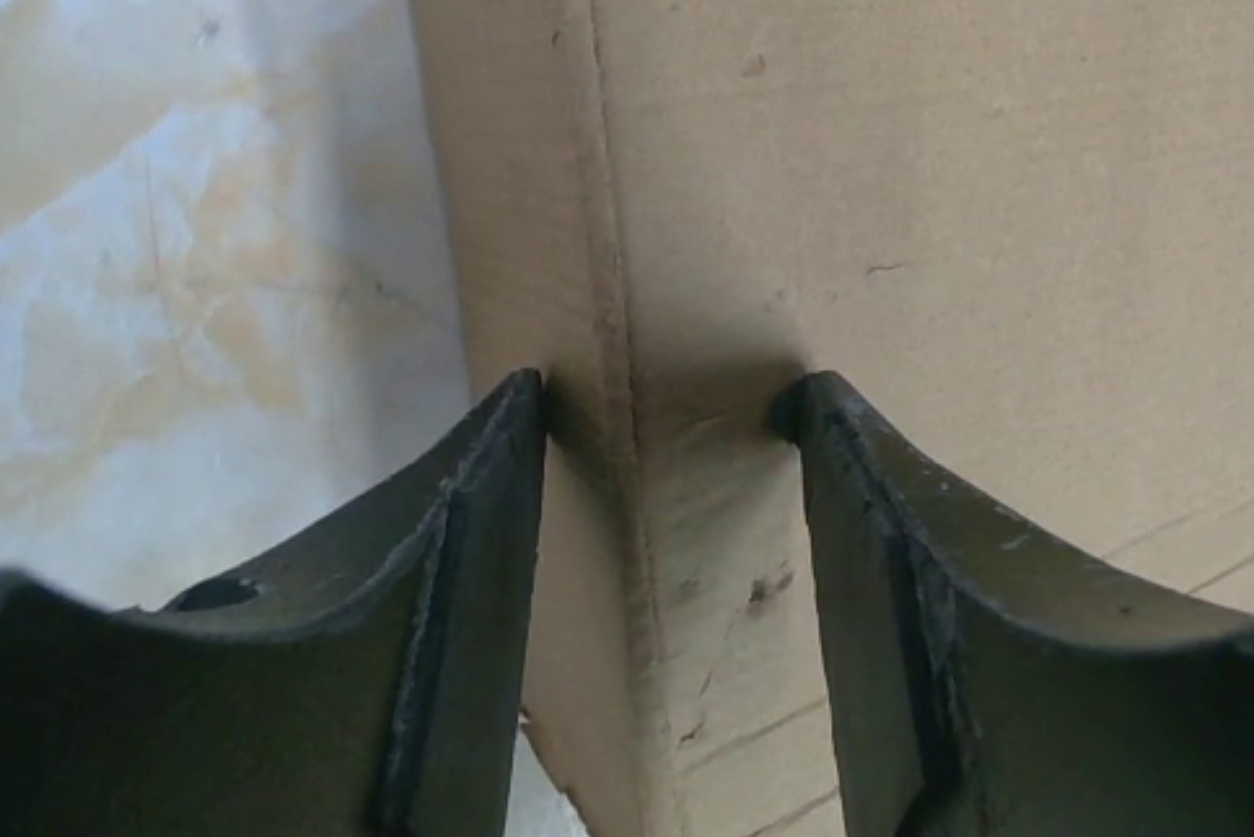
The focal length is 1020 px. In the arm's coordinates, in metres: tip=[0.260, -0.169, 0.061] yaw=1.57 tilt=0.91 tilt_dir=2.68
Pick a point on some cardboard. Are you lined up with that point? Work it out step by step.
Cardboard: pixel (962, 27)
Going straight down, the gripper lands at: (685, 398)
Offset right in the picture ≈ 0.042 m
Offset up in the picture ≈ 0.055 m
Picture right, in the arm's axes = (cos(yaw), sin(yaw)) = (cos(1.57), sin(1.57)) = (0.001, 1.000)
Picture up, in the arm's axes = (-sin(yaw), cos(yaw)) = (-1.000, 0.001)
Move = offset right · picture right + offset up · picture up = 0.042 · (0.001, 1.000) + 0.055 · (-1.000, 0.001) = (-0.055, 0.042) m
Goal = tip + move = (0.260, -0.169) + (-0.055, 0.042) = (0.205, -0.127) m
Distance to move = √((-0.055)² + 0.042²) = 0.069 m
Lined up (within 0.02 m)? 0.069 ≥ 0.02, so no
